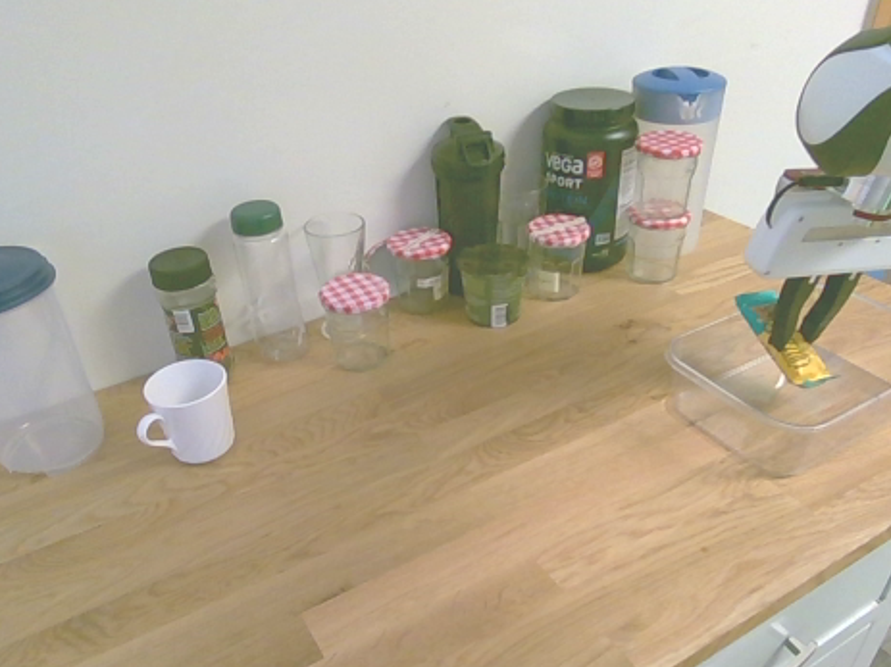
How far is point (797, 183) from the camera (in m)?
0.659
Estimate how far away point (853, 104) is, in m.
0.523
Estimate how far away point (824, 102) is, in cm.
54.4
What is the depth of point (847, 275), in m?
0.739
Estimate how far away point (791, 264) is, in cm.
69.9
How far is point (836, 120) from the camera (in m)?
0.536
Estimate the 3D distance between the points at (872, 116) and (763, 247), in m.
0.188
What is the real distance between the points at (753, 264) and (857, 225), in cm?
9.7
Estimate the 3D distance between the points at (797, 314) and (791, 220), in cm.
12.7
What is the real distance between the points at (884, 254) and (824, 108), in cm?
24.8
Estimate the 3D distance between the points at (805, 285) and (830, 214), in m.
0.083
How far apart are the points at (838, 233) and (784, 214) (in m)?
0.066
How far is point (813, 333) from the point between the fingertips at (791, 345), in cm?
2.3
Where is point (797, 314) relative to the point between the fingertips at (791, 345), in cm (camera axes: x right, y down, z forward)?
-1.7, -2.7, -4.5
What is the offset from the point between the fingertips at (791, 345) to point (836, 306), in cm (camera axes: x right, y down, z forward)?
2.6, -3.6, -3.8
